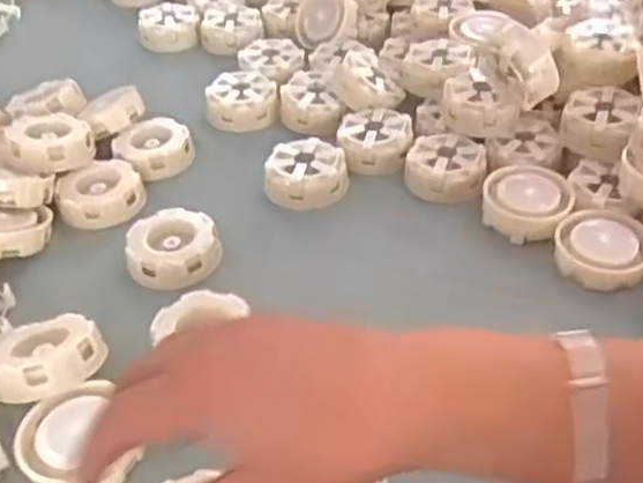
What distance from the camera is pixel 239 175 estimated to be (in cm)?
59.9

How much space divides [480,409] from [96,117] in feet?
1.402

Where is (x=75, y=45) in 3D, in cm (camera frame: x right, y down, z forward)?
(-23.5, -18.8, 74.9)

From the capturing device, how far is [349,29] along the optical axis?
70.2cm

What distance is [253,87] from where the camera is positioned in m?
0.645

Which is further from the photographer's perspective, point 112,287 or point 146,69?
point 146,69

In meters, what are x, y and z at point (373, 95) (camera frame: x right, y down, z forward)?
(0.042, -0.118, 0.611)

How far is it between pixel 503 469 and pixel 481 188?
0.302m

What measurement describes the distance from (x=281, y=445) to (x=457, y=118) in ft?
1.183

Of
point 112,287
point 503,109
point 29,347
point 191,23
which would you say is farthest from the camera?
point 191,23

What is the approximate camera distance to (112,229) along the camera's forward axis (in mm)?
545

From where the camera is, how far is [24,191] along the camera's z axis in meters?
0.527

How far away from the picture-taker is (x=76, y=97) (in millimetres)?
635

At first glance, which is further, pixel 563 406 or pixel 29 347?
pixel 29 347

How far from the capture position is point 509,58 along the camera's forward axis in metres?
0.513

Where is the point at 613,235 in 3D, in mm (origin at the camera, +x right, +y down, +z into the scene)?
(195, -4, 494)

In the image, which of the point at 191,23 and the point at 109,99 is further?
the point at 191,23

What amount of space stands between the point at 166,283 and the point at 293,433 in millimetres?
247

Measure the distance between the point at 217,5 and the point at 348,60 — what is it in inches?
7.79

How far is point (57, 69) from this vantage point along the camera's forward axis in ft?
2.420

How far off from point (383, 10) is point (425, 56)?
0.144m

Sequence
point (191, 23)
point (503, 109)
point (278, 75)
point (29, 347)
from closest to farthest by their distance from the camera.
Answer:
1. point (29, 347)
2. point (503, 109)
3. point (278, 75)
4. point (191, 23)

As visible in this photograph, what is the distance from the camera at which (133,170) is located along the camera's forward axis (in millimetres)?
569
